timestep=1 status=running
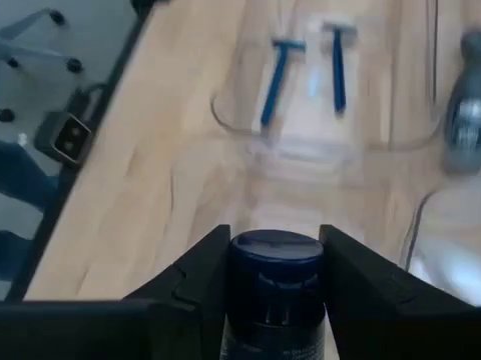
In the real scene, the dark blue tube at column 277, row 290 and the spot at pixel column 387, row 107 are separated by 323 mm, point to point.
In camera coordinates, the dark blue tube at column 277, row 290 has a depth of 83 mm.
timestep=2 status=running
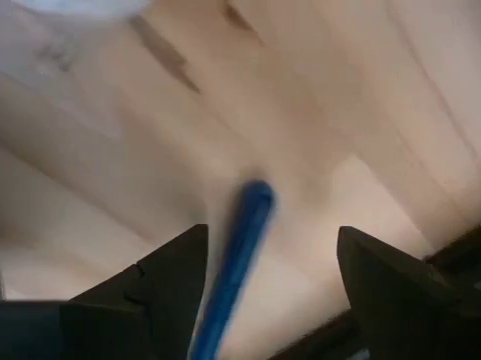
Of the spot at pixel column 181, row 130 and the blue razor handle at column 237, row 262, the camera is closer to the spot at pixel column 181, row 130.
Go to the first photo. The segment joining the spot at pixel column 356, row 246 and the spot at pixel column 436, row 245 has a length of 253 mm.
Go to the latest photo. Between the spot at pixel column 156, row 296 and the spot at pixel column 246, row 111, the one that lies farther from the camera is the spot at pixel column 246, row 111.
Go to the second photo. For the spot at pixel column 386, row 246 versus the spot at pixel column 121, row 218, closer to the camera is the spot at pixel column 386, row 246.
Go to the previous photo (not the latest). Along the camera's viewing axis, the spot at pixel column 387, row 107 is 348 mm out.
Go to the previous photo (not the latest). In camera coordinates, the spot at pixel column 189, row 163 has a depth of 362 mm.
